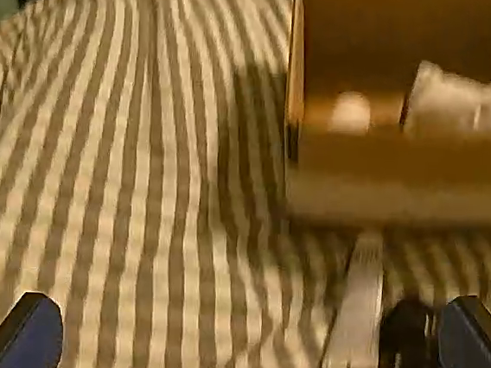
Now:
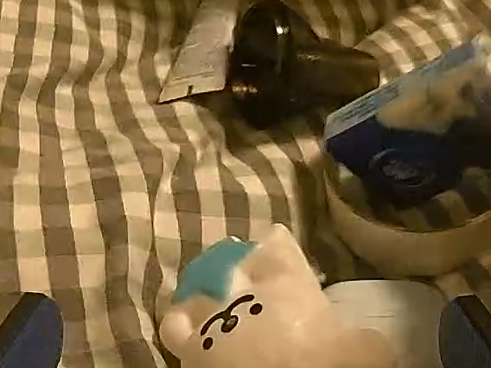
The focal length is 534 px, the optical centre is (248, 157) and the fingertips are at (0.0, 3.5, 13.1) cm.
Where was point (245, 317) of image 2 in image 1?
out of view
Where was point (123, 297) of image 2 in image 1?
out of view
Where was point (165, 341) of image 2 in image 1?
out of view
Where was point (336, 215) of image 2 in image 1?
out of view
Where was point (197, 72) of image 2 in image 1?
[353, 348]
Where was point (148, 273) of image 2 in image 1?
out of view
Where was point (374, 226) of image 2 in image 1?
out of view
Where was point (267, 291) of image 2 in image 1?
out of view
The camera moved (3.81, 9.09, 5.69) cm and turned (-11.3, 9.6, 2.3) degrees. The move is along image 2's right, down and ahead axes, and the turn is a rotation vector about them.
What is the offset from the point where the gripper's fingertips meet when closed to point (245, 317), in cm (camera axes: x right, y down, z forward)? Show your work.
Match in image 1: out of view, so can't triangulate
Depth: about 12.9 cm
Right of the camera = (x - centre x) * depth / focal length = (245 - 248) * 12.9 / 534 = -0.1 cm
Down from the camera = (y - centre y) * depth / focal length = (317 - 157) * 12.9 / 534 = 3.9 cm
Offset = (right, down, depth) - fingertips = (-0.1, 3.9, 12.9) - (0.0, 3.5, 13.1) = (-0.1, 0.4, -0.2) cm
Between the fingers? yes
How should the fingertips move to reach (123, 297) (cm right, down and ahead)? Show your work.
Match in image 1: out of view, so can't triangulate
Depth: about 15.3 cm
Right of the camera: about -3.8 cm
Down from the camera: about 4.2 cm
Offset = (right, down, depth) - fingertips = (-3.8, 4.2, 15.3) - (0.0, 3.5, 13.1) = (-3.8, 0.7, 2.2) cm
Between the fingers? no
